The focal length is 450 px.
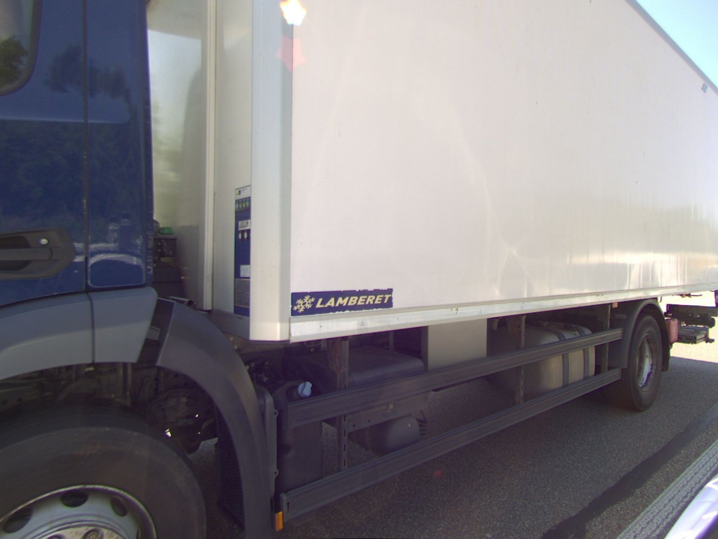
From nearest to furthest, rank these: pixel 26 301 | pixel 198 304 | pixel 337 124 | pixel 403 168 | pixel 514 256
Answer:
pixel 26 301 → pixel 337 124 → pixel 403 168 → pixel 198 304 → pixel 514 256

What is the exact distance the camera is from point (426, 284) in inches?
91.3

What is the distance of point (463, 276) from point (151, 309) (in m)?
1.69

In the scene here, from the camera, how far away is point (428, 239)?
7.55ft

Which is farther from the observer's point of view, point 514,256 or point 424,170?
point 514,256

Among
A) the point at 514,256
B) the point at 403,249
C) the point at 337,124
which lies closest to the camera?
the point at 337,124

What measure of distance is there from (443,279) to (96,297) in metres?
1.69

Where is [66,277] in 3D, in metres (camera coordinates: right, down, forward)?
(-0.93, 0.02, 1.43)

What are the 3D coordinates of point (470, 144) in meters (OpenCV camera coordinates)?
(0.65, -0.70, 2.58)

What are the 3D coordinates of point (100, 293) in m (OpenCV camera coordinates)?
(-0.87, 0.08, 1.52)

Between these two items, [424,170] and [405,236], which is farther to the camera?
[424,170]

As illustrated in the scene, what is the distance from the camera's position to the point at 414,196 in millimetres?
2170

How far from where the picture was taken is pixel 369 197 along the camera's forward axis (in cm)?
213

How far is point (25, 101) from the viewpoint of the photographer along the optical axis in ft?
4.54

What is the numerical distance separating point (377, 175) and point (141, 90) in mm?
973

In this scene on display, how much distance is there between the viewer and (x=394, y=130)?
202cm

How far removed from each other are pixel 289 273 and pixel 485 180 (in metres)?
1.47

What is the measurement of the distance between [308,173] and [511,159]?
1.59m

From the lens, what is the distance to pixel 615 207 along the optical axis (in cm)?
393

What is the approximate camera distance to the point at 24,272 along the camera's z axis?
139cm

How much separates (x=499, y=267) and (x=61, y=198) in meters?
2.33

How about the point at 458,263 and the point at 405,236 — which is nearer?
the point at 405,236

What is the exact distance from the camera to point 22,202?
139 centimetres
